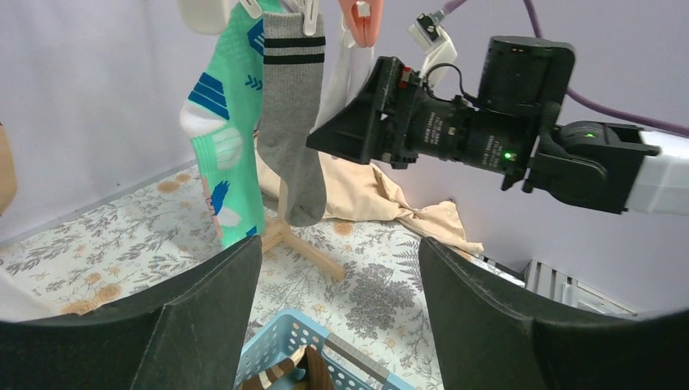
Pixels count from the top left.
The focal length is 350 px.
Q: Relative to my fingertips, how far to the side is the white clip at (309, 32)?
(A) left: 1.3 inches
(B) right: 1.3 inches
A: (A)
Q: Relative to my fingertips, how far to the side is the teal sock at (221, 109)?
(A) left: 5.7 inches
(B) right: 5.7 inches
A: (A)
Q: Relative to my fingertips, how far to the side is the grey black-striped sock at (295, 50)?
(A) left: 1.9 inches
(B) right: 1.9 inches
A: (A)
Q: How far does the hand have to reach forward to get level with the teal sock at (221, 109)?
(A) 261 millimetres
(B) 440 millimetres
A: (A)
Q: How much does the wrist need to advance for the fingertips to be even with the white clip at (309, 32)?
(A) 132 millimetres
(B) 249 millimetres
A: (B)
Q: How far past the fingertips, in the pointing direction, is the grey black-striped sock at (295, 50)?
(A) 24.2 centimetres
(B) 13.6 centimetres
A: (A)
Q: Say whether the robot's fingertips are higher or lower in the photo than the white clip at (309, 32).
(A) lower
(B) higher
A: (A)
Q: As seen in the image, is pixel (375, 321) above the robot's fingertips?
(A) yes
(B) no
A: (B)
